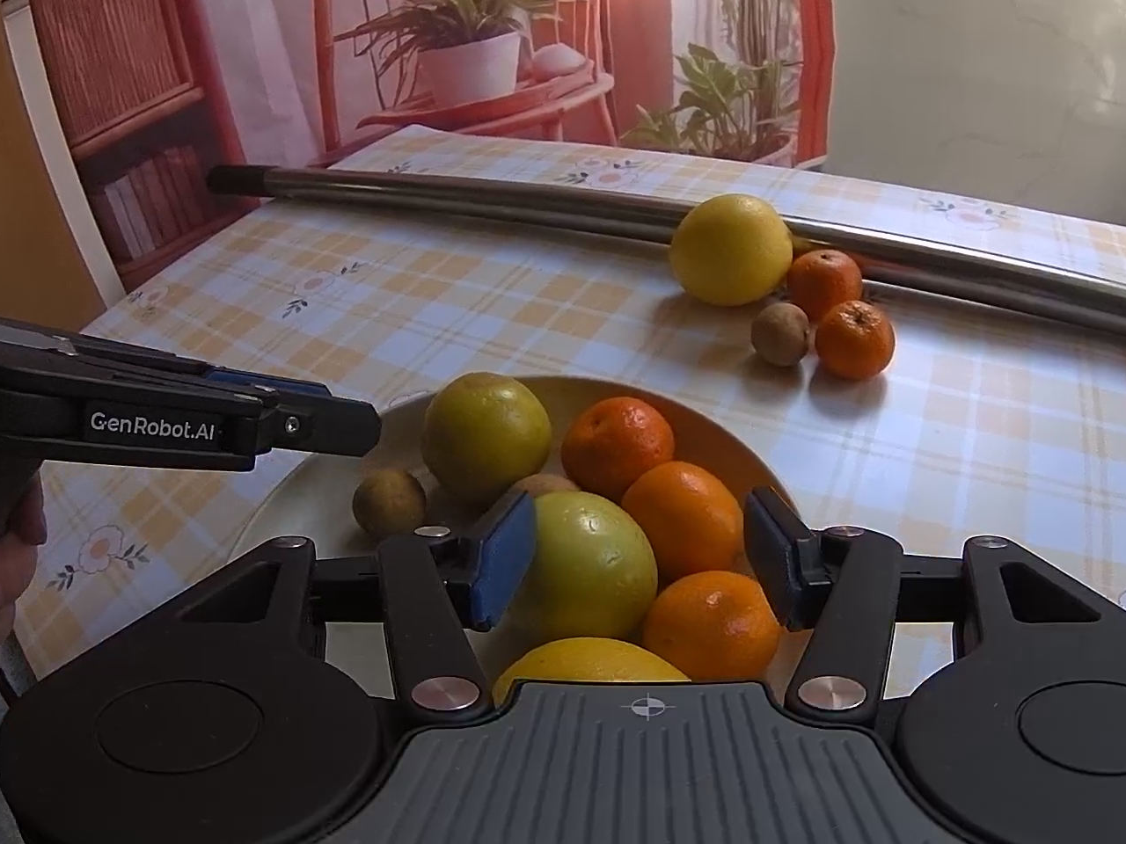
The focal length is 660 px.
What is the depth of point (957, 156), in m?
1.266
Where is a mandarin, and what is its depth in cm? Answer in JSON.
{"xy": [712, 623], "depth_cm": 15.9}
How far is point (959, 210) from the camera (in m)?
0.421
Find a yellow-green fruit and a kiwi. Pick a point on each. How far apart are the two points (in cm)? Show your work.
Yellow-green fruit: pixel (731, 251), depth ~ 31.2 cm
Kiwi: pixel (389, 500), depth ~ 21.9 cm
Difference in the image plane ~ 16.7 cm
Depth difference = 31.2 - 21.9 = 9.3 cm
Total distance = sqrt(difference in the image plane**2 + depth difference**2) = sqrt(16.7**2 + 9.3**2) = 19.1 cm
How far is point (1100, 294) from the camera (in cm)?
27.9
